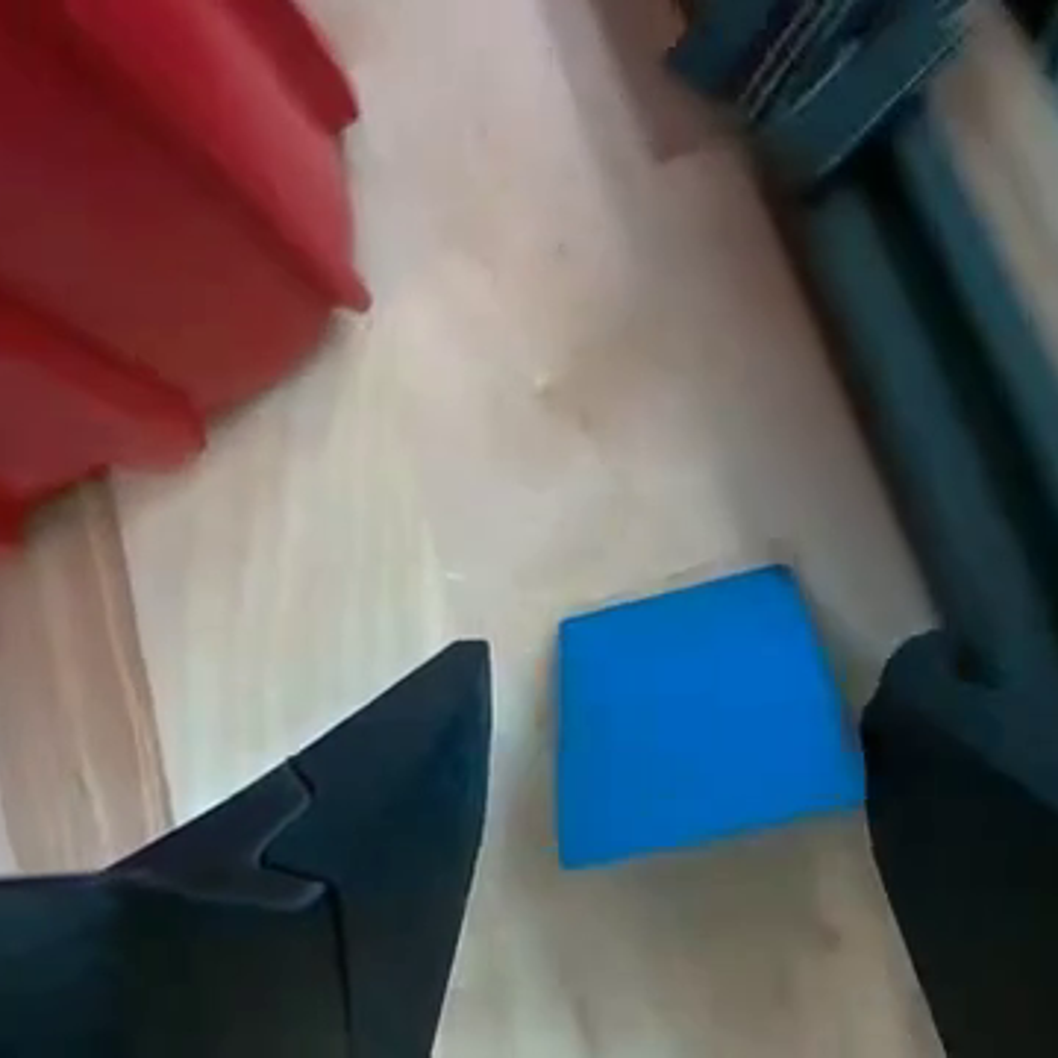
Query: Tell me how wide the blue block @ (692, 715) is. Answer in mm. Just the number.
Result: 33
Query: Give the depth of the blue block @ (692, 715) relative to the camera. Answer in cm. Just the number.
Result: 11.0
